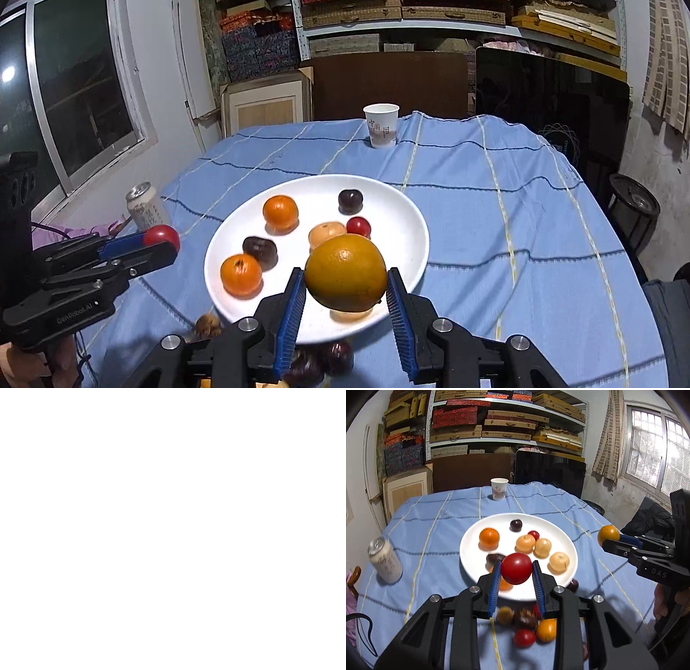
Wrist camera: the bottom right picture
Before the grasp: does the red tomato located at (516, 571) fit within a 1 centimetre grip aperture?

No

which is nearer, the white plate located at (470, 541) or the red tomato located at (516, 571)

The red tomato is nearer the lens.

